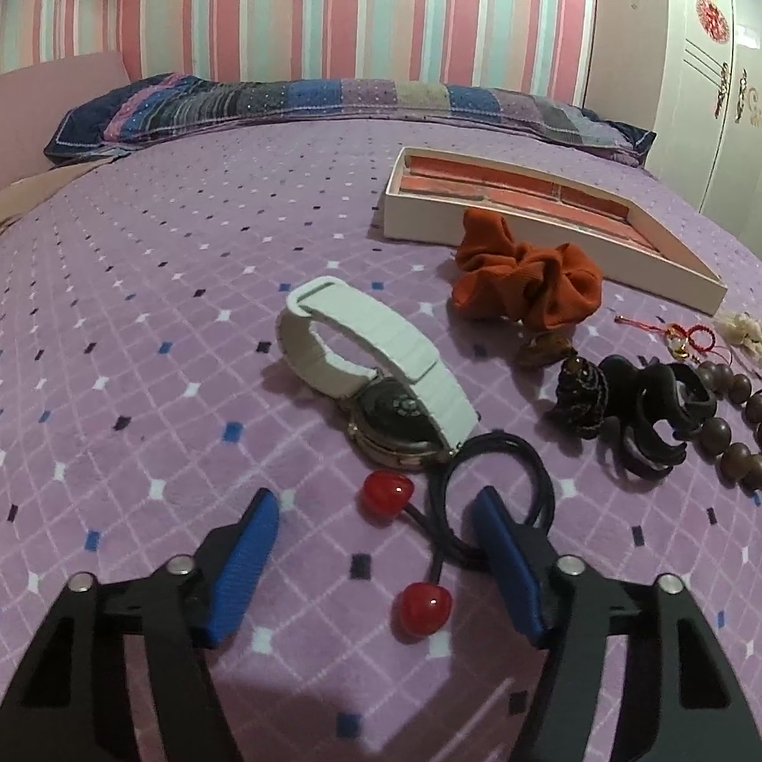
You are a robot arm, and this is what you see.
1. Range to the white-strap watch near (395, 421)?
~0.131 m
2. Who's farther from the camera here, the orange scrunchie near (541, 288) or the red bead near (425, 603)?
the orange scrunchie
